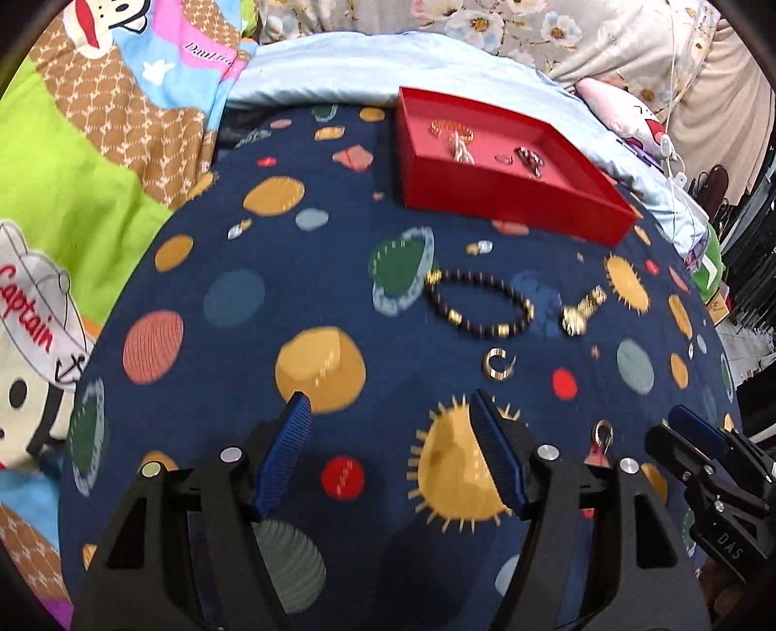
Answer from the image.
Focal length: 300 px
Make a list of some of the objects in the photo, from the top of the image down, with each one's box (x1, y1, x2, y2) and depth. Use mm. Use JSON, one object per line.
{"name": "red box", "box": [396, 87, 636, 247], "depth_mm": 204}
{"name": "colorful cartoon blanket", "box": [59, 102, 740, 631], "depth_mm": 184}
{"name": "ring", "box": [429, 119, 474, 143], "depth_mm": 337}
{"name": "white tassel", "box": [450, 131, 475, 165], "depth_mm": 285}
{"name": "gold wristwatch", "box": [561, 285, 607, 336], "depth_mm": 183}
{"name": "ring", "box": [483, 348, 516, 381], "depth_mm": 159}
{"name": "ring", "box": [592, 419, 614, 454], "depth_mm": 139}
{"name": "red keychain", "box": [582, 419, 614, 519], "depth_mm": 142}

